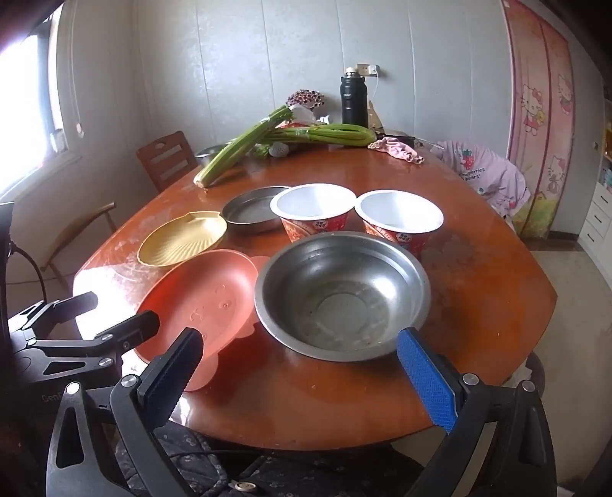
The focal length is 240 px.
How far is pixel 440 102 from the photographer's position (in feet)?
3.063

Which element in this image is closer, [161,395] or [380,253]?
[161,395]

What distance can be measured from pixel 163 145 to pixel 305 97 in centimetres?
83.8

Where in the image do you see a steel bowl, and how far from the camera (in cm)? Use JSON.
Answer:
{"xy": [340, 294], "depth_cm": 23.2}

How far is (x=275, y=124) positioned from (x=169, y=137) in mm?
913

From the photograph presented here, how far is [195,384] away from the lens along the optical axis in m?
0.140

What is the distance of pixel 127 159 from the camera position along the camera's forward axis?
1014 millimetres

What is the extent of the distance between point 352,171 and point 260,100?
93.7cm

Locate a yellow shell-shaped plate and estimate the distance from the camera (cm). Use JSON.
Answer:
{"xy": [181, 238], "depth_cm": 34.7}

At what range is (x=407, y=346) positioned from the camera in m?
0.098

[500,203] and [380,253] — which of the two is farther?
[500,203]

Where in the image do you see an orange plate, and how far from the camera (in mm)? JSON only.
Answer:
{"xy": [199, 301], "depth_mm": 240}

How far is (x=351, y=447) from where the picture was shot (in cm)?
12.5

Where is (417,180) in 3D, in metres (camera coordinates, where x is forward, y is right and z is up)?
(0.463, 0.261, 0.182)

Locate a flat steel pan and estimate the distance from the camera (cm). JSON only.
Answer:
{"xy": [252, 210], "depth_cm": 39.9}

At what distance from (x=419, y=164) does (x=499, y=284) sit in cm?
45.8

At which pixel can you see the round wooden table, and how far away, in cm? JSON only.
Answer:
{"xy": [493, 306], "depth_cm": 19.3}

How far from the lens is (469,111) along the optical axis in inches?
35.89

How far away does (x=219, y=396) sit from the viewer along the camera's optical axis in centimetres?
16.2

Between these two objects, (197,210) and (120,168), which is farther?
(120,168)

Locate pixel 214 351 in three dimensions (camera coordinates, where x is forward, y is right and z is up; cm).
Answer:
(16.4, -6.7, -6.9)

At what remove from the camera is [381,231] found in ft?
0.790
